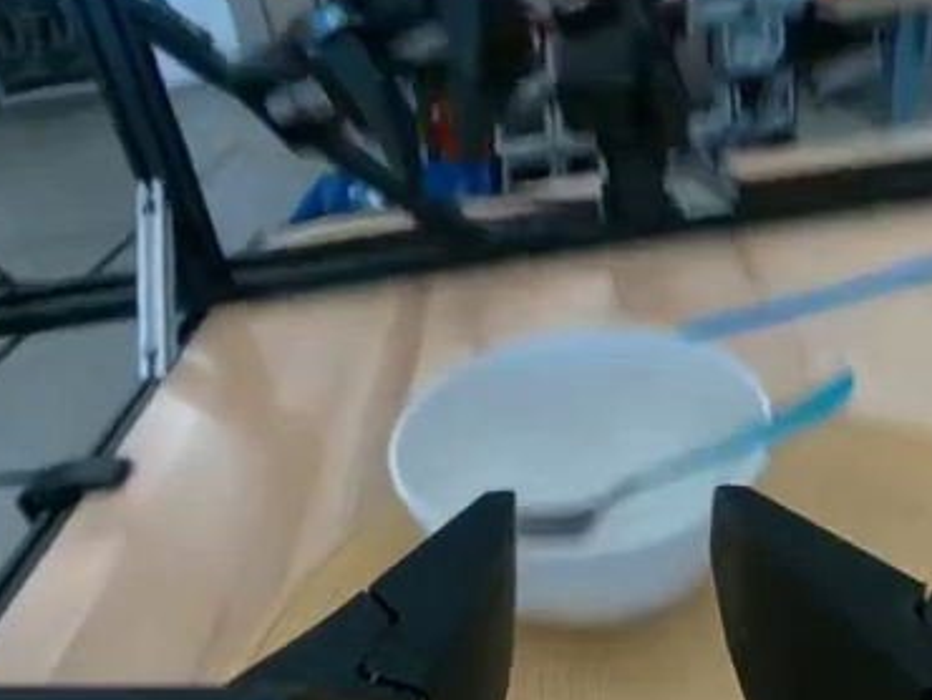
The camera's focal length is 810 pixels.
Input: Is the bowl at (578, 489) less than 10 centimetres away from the gripper tips or not?
Output: No
